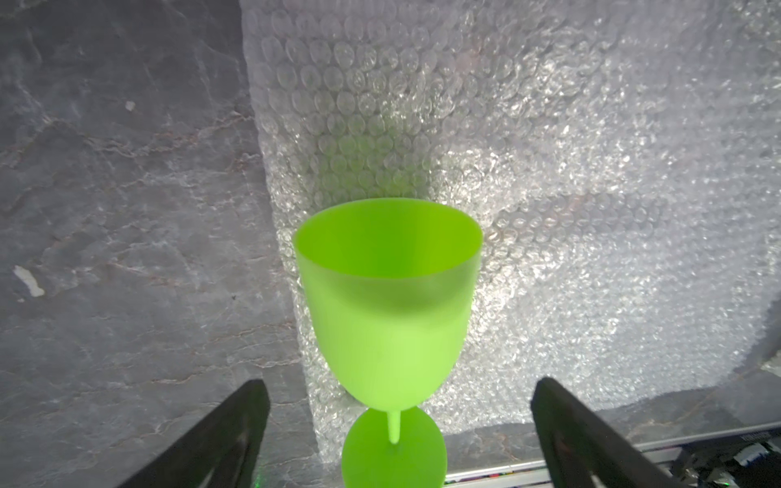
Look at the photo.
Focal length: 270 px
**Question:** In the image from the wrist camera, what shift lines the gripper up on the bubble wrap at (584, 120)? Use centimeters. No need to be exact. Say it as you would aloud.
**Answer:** Right eleven centimetres / up seven centimetres.

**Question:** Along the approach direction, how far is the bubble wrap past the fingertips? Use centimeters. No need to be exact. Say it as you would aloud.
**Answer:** Eleven centimetres.

